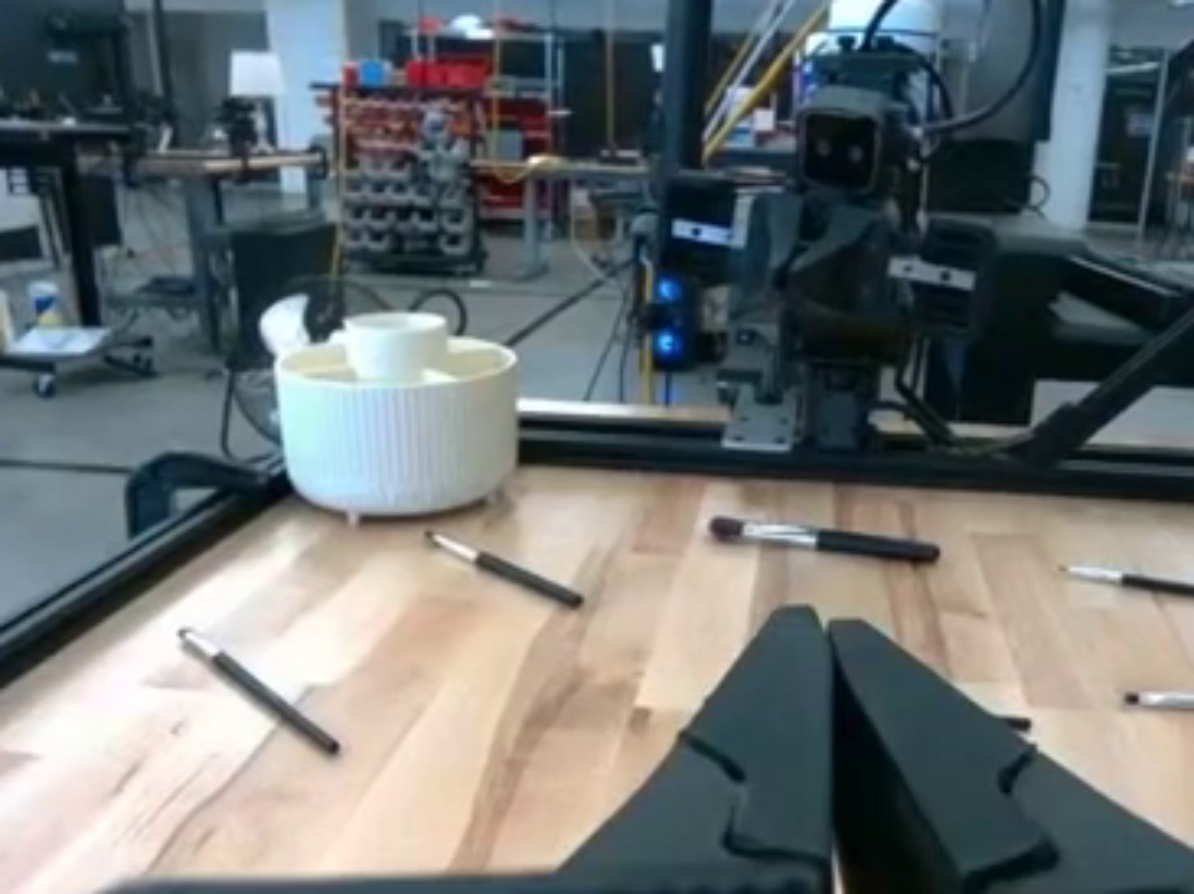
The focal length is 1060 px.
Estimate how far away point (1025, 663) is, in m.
0.407
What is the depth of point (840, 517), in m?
0.519
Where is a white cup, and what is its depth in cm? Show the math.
Location: (393, 340)
Endpoints: (347, 347), (445, 347)
Apparent span = 445 - 347 = 98 px
Actual span ≈ 4.9 cm
Distance = focal length · actual span / apparent span = 1060 · 4.9 / 98 = 53.0 cm
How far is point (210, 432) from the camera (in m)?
2.700
